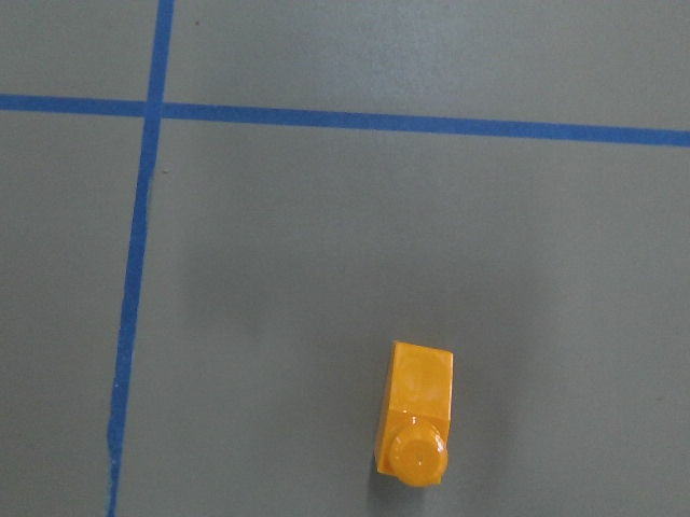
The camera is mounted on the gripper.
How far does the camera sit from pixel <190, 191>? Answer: 29.5 centimetres
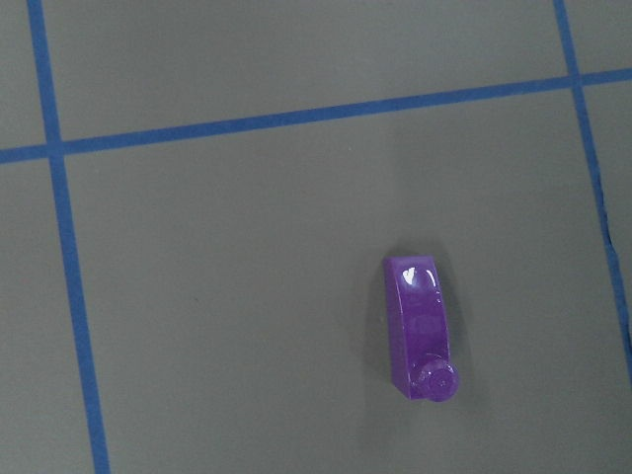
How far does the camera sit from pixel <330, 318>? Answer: 33.9 centimetres
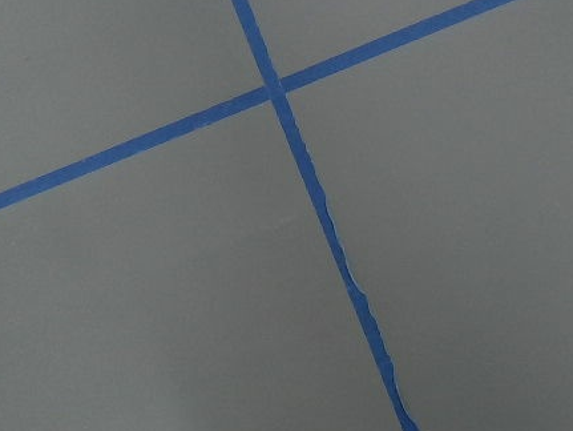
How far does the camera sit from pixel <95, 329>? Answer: 41.2 centimetres
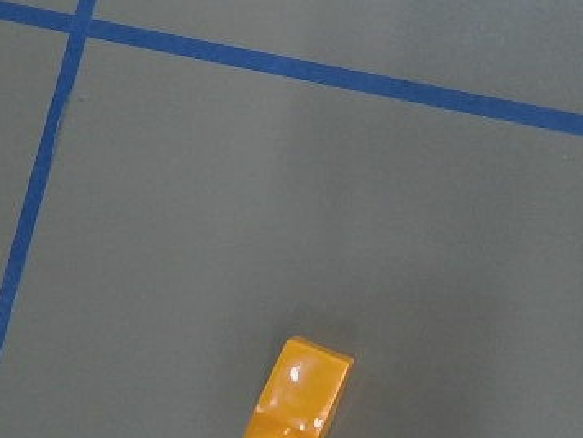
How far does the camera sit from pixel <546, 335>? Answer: 34.6 centimetres
